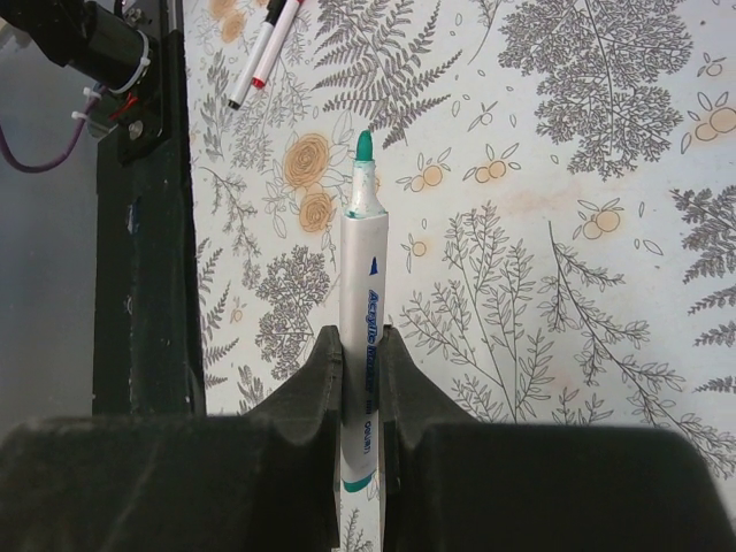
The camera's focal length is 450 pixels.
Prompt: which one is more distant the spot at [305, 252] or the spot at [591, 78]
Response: the spot at [305, 252]

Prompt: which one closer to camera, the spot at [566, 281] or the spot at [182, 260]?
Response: the spot at [566, 281]

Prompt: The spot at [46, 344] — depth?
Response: 44.6 cm

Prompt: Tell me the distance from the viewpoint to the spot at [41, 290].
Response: 47.5 cm

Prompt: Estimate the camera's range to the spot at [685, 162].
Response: 19.2 cm

